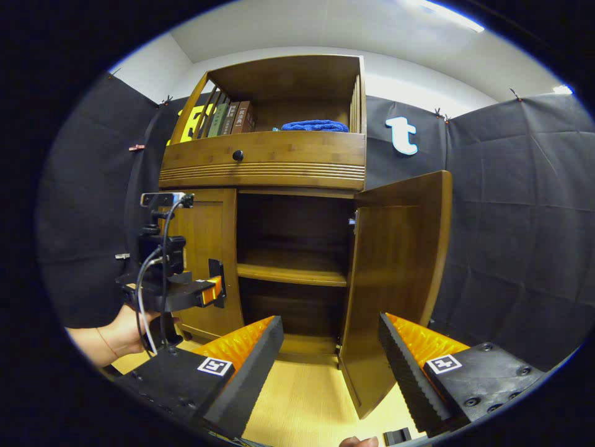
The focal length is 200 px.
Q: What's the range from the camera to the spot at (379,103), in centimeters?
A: 91.4
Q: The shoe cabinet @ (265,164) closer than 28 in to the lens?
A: Yep
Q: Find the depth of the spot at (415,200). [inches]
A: 6.7
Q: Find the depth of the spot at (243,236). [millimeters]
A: 850
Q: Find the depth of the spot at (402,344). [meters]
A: 0.082
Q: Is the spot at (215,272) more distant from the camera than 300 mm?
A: Yep
